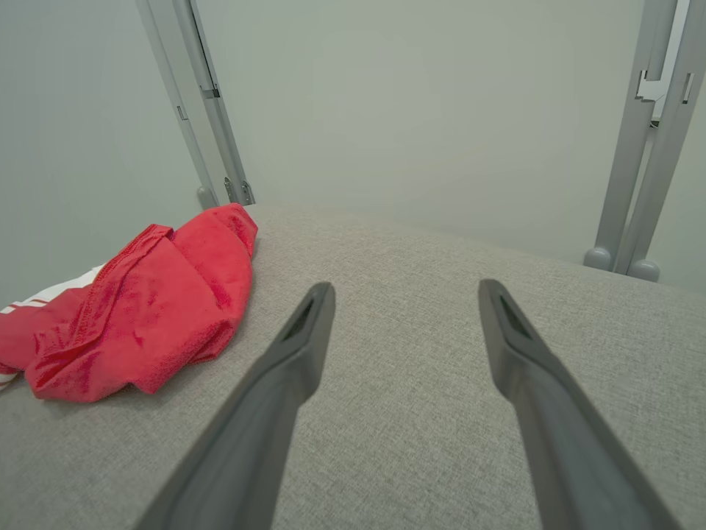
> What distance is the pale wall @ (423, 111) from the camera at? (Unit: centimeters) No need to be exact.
66
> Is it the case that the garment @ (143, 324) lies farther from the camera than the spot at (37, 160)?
No
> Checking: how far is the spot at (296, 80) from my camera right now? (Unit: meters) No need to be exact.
0.83
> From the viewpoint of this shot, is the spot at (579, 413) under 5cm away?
No
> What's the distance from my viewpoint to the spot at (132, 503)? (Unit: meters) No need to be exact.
0.19
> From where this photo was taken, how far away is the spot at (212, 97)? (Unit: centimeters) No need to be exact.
105
